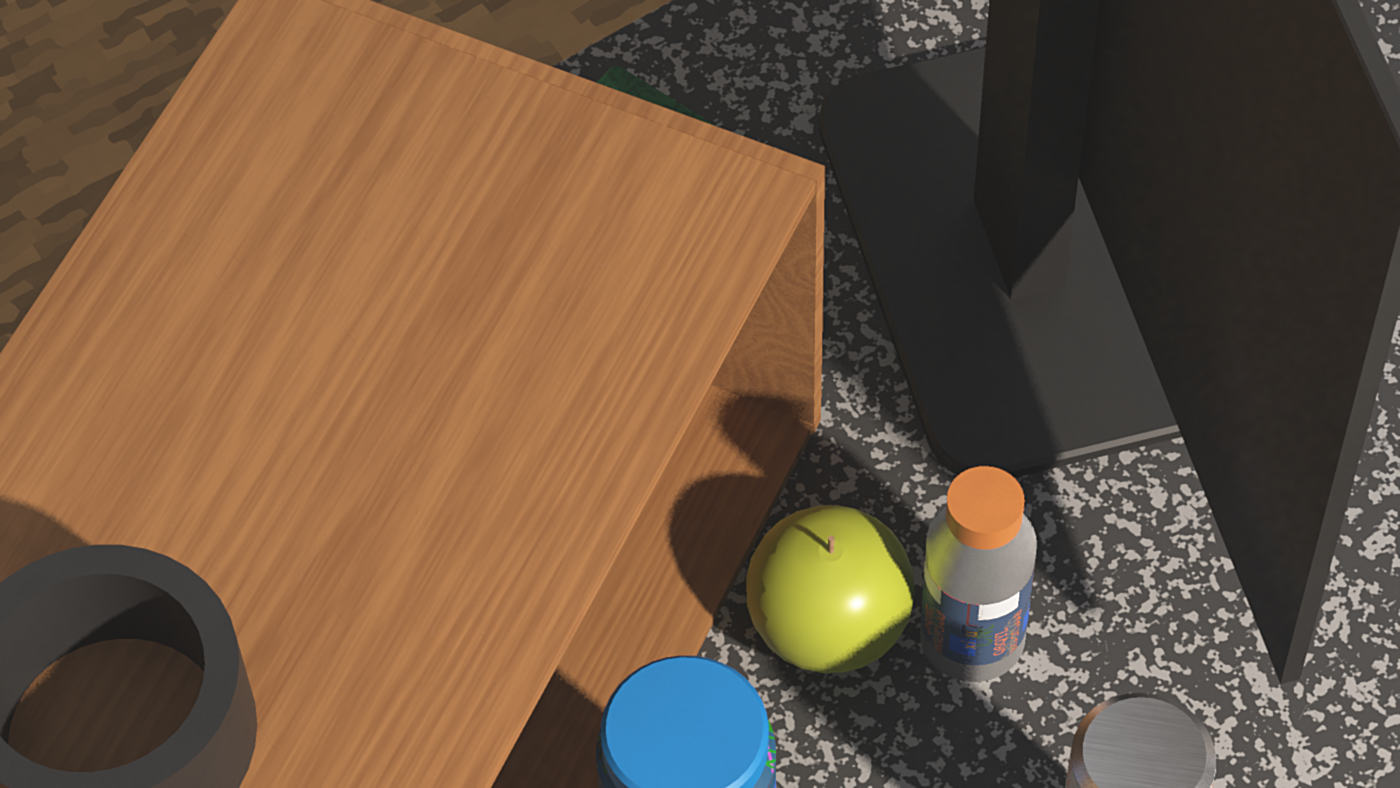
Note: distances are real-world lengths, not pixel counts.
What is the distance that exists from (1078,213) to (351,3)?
353mm

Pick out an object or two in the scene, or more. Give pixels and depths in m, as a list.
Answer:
- bottle (978, 577): 1.374 m

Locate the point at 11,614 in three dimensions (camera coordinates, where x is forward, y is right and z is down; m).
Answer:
(1.203, -0.237, 0.076)

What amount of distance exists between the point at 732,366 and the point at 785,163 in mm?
160

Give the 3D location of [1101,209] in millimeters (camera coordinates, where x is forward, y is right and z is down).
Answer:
(1445, 166, -76)

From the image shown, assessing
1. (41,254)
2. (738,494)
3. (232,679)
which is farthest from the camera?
(41,254)

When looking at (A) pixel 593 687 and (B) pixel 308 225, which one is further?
(A) pixel 593 687

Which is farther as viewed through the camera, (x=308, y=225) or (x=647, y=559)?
(x=647, y=559)

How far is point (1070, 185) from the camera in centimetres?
146.8

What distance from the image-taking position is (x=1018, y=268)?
1512 mm

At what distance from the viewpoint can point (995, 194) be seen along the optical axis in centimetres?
151.3

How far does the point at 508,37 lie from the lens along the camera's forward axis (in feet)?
8.01

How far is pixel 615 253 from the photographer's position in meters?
1.33

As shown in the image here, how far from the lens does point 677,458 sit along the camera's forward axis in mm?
1495

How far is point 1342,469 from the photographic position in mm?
1207

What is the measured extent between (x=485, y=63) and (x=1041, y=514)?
12.21 inches

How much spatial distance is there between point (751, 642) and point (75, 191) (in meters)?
1.05

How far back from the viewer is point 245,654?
1.25 m
